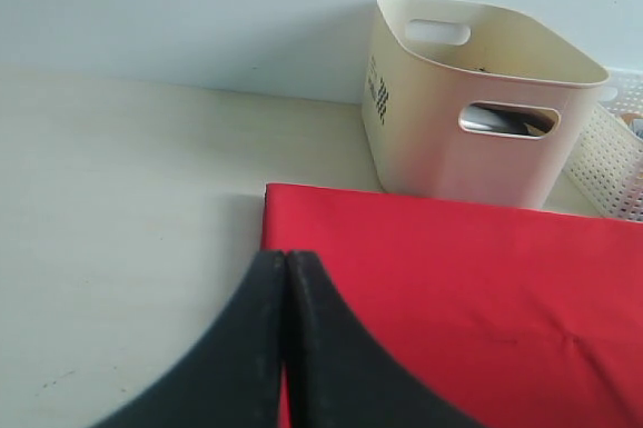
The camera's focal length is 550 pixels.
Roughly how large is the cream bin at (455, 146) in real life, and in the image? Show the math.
Actual span ≈ 22.6 cm
Edges: (363, 88), (586, 118)
Apparent span = √((586 − 363)² + (118 − 88)²) = 225 px
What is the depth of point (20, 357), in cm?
32.3
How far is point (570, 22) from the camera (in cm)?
63.5
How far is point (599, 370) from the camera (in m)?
0.345
